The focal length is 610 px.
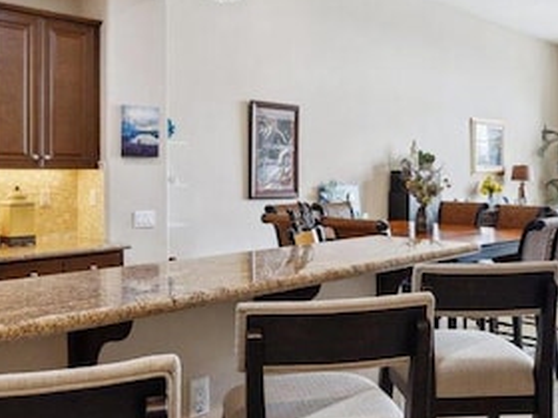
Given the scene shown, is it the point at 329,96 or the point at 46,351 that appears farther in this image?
the point at 329,96

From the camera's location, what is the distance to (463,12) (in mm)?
8261

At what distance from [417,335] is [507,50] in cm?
893

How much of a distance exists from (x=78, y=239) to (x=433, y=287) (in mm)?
3322

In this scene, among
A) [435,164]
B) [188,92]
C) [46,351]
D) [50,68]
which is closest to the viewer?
[46,351]

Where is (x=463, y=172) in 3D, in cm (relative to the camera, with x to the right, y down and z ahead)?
(253, -51, 834)

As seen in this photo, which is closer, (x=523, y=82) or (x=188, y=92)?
(x=188, y=92)

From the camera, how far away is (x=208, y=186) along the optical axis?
536 centimetres

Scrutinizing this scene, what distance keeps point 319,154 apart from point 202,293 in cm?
493

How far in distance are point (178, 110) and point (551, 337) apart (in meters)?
3.93

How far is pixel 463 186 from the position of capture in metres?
8.34

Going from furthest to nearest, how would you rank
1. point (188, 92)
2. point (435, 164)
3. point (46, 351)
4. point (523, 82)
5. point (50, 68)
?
point (523, 82), point (435, 164), point (188, 92), point (50, 68), point (46, 351)

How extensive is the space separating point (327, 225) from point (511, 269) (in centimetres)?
269

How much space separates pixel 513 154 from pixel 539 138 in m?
0.99

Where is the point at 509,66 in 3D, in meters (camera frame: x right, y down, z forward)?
(3.52, -2.18, 9.23)

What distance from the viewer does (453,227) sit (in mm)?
5001

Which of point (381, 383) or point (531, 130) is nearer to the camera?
point (381, 383)

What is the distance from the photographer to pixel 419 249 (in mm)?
2316

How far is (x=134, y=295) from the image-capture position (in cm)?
144

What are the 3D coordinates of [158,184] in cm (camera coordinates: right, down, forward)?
(-90, -19, 463)

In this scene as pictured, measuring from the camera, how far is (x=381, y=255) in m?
2.11

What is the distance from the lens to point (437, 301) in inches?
65.9

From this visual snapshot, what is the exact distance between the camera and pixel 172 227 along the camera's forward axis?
16.7 feet
